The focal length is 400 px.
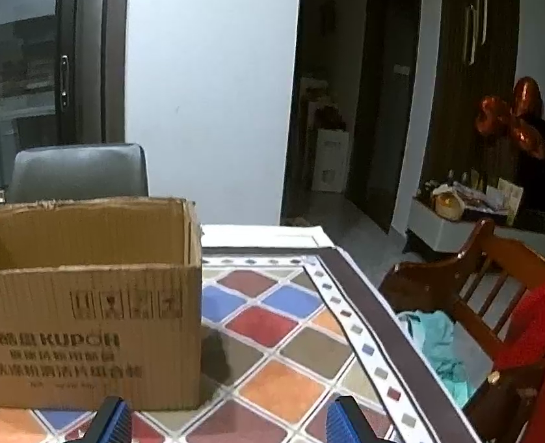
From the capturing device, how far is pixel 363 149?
3.465m

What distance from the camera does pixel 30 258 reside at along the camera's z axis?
0.377 m

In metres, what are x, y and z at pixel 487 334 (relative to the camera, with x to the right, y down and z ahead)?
(0.426, 0.198, 0.682)

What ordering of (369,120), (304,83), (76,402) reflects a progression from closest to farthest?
(76,402)
(369,120)
(304,83)

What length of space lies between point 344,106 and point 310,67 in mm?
696

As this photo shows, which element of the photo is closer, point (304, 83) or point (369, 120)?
point (369, 120)

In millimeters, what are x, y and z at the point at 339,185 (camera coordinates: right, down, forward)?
(623, -343, 3729)

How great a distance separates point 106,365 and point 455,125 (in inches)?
101.33

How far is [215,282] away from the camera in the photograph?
55.3 centimetres

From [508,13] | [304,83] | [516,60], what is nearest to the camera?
[508,13]

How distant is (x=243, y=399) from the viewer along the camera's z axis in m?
0.347

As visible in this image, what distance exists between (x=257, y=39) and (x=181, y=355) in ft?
4.207

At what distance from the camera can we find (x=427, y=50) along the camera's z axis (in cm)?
233.8

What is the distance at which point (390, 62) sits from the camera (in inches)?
116.58

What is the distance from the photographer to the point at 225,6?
126.4 centimetres

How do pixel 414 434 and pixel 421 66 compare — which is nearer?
pixel 414 434

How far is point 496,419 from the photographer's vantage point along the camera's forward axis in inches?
19.25

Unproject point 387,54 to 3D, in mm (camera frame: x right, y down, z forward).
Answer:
(953, -1390, 3003)

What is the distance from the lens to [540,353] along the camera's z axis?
52.9 cm

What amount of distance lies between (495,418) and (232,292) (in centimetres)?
44.4

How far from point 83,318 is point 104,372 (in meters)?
0.056

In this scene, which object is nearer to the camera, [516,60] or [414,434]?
[414,434]

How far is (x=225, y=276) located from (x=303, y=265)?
0.130 meters
